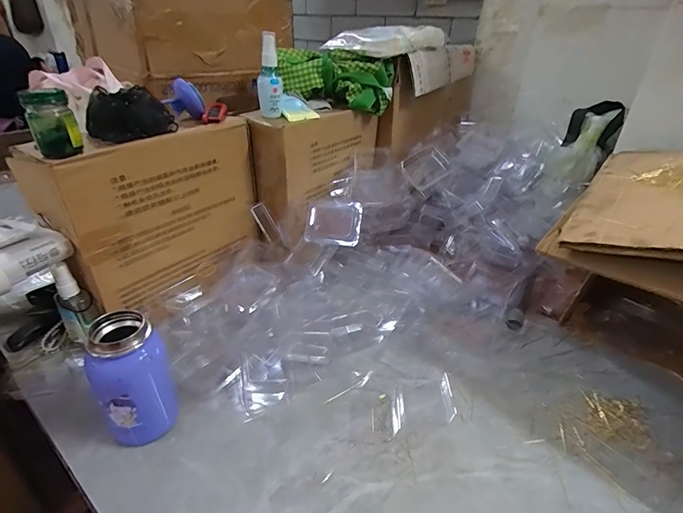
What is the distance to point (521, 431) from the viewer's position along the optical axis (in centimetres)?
45.9

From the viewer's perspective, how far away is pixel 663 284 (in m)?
0.408

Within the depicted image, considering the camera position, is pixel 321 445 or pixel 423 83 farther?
pixel 423 83

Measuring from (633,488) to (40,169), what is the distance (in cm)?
72.6

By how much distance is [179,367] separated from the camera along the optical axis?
20.01 inches

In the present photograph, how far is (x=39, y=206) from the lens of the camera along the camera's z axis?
0.475 meters

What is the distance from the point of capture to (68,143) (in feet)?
1.403

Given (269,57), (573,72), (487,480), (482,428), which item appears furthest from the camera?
(573,72)

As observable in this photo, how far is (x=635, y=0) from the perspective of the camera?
740mm

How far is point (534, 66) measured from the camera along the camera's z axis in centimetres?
89.4

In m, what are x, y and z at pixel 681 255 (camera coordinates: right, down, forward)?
(0.337, -0.001, 0.379)

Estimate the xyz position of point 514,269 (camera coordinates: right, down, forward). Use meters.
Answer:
(0.306, 0.022, 0.674)

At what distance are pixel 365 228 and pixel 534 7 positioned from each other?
2.085 ft

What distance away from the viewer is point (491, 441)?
1.464 ft

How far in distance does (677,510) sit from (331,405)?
1.221ft

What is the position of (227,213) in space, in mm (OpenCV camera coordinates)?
(-188, -71, 635)

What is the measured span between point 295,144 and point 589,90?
0.679 metres

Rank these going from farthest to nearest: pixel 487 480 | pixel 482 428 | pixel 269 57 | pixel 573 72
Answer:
pixel 573 72 > pixel 269 57 > pixel 482 428 > pixel 487 480

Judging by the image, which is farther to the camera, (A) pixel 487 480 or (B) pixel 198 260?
(B) pixel 198 260

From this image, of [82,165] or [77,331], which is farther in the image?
[77,331]

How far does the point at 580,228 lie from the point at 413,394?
0.290m

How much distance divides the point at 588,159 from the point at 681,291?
45.1cm

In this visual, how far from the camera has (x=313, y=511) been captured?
373mm
